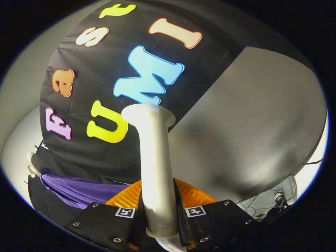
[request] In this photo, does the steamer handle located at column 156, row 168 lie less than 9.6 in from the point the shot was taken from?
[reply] Yes
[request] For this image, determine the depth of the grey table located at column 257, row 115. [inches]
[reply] 7.2 in
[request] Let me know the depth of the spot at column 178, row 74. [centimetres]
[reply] 57.9 cm
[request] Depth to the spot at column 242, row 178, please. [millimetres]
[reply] 156 mm
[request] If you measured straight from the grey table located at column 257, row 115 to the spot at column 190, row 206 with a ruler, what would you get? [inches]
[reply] 8.8 in
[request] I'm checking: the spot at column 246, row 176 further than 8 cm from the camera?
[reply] Yes
